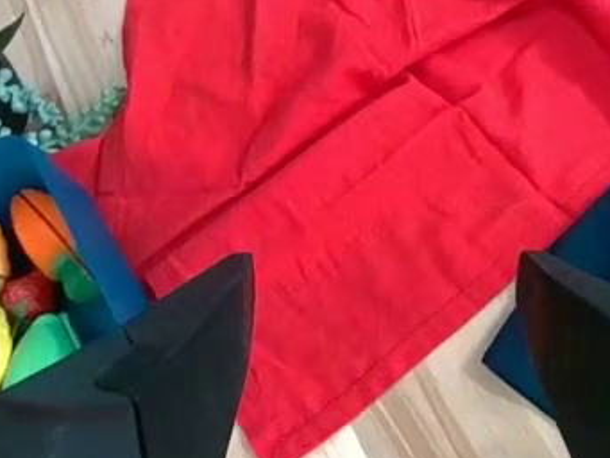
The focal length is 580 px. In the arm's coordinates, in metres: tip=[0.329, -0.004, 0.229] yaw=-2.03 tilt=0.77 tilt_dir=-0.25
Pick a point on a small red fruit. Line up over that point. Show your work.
Small red fruit: pixel (27, 297)
Where the gripper would land: (441, 370)
Error right in the picture ≈ -0.241 m
Error up in the picture ≈ 0.039 m
Picture right, in the arm's axes = (cos(yaw), sin(yaw)) = (cos(-2.03), sin(-2.03)) = (-0.443, -0.896)
Picture up, in the arm's axes = (-sin(yaw), cos(yaw)) = (0.896, -0.443)
Move = error right × picture right + error up × picture up = -0.241 × (-0.443, -0.896) + 0.039 × (0.896, -0.443) = (0.142, 0.199) m
Goal = tip + move = (0.329, -0.004) + (0.142, 0.199) = (0.471, 0.195) m
Distance to move = √(0.142² + 0.199²) = 0.244 m
Lined up to begin with (within 0.02 m)? 0.244 ≥ 0.02, so no
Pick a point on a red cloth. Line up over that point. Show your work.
Red cloth: pixel (412, 70)
Where the gripper would land: (441, 370)
Error right in the picture ≈ -0.006 m
Error up in the picture ≈ 0.187 m
Picture right, in the arm's axes = (cos(yaw), sin(yaw)) = (cos(-2.03), sin(-2.03)) = (-0.443, -0.896)
Picture up, in the arm's axes = (-sin(yaw), cos(yaw)) = (0.896, -0.443)
Move = error right × picture right + error up × picture up = -0.006 × (-0.443, -0.896) + 0.187 × (0.896, -0.443) = (0.170, -0.077) m
Goal = tip + move = (0.329, -0.004) + (0.170, -0.077) = (0.499, -0.081) m
Distance to move = √(0.170² + (-0.077)²) = 0.187 m
Lined up to begin with (within 0.02 m)? 0.187 ≥ 0.02, so no
